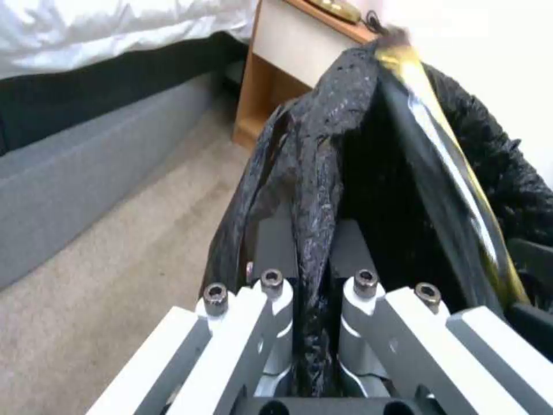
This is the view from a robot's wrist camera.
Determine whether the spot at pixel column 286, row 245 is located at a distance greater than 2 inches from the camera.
yes
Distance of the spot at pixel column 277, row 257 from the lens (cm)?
10.0 centimetres
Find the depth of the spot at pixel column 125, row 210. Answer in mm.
732 millimetres
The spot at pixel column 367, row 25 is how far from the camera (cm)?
101.1 centimetres
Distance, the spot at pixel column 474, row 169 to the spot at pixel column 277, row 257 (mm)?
185 millimetres
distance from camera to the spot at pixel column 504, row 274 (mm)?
118 millimetres
